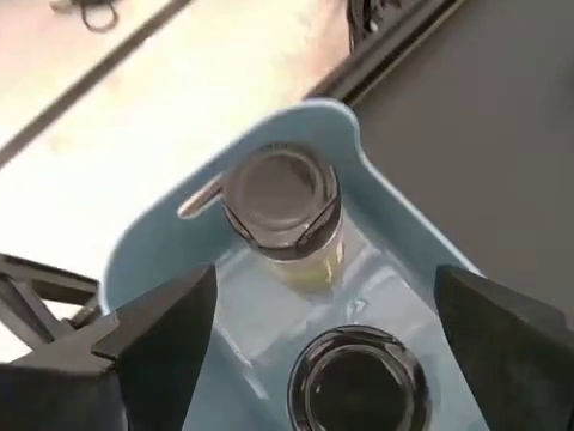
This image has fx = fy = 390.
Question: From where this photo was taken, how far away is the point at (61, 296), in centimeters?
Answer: 27.8 centimeters

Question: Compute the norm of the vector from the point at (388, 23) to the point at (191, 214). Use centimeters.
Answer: 20.0 centimeters

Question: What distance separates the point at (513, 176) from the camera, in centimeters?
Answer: 24.7 centimeters

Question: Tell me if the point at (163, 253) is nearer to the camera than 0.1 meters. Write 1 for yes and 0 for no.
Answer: 0

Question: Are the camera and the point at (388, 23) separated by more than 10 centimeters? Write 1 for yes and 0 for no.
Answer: 1

